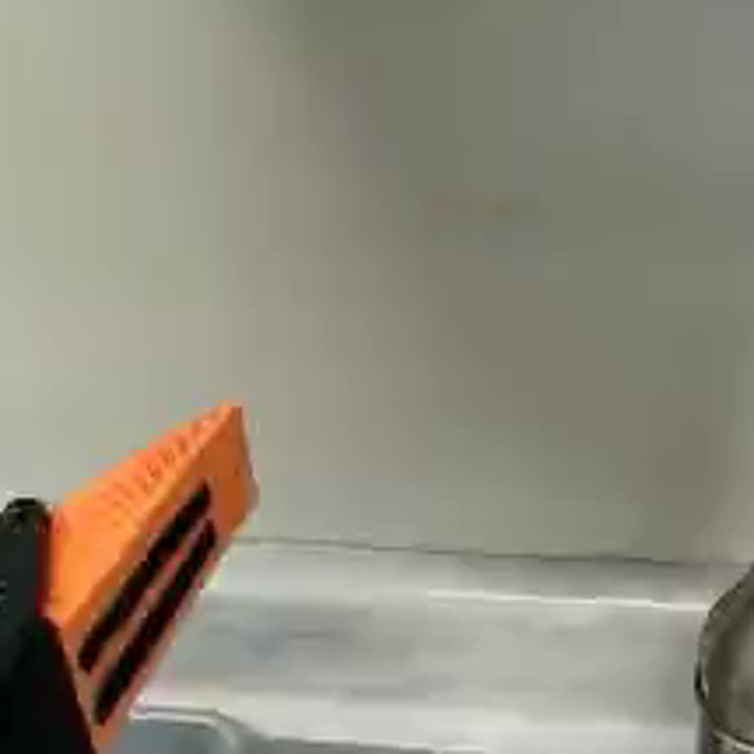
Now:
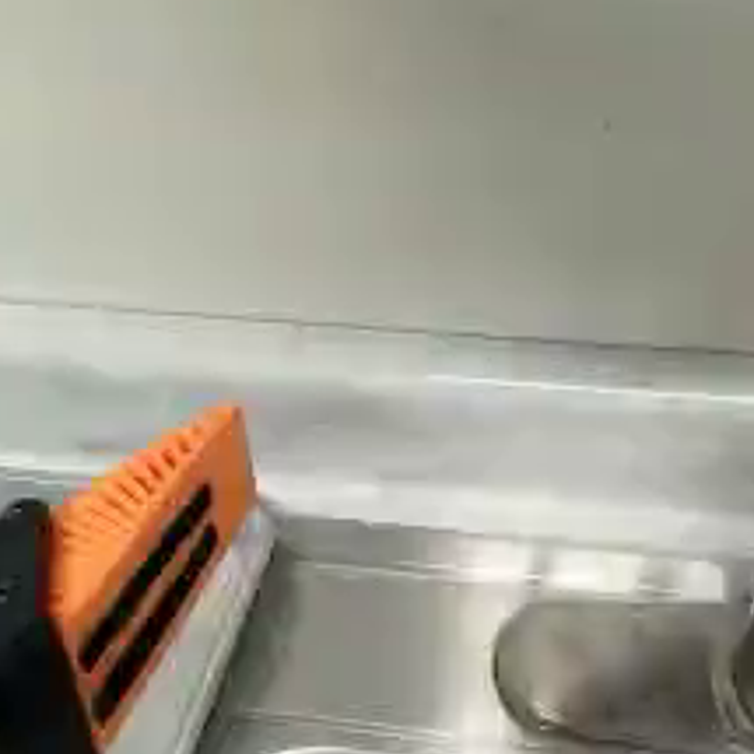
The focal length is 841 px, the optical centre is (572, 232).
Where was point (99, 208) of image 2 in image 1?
[126, 440]
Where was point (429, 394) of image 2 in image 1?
[401, 609]
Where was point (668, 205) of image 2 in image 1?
[604, 432]
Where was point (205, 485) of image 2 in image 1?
on the gripper
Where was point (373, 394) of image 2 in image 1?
[350, 610]
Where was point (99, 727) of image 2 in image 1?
on the gripper
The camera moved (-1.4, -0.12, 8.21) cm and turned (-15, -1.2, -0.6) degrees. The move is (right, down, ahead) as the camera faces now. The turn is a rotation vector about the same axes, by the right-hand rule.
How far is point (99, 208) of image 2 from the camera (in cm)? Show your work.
Match in image 1: (126, 440)
Lens distortion: small
Without the rotation = (126, 440) rotated by (15, 1.2, 0.6) degrees = (160, 210)
Parallax in x = 160 - 99 = 61 px
Pixels from centre = 160 - 572 = -412 px
Depth = (focal length * move right - pixels from centre * move ahead) / parallax = (841 * (-1.4) - (-412) * 8.21) / 61 = (-1177.4 - (-3382.52)) / 61 = 2205.12 / 61 = 36.1 cm
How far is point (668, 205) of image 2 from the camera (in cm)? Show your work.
Match in image 1: (604, 432)
Lens distortion: small
Without the rotation = (604, 432) rotated by (15, 1.2, 0.6) degrees = (620, 209)
Parallax in x = 620 - 668 = -48 px
Pixels from centre = 620 - 572 = 48 px
Depth = (focal length * move right - pixels from centre * move ahead) / parallax = (841 * (-1.4) - 48 * 8.21) / (-48) = (-1177.4 - 394.08) / (-48) = -1571.48 / (-48) = 32.7 cm
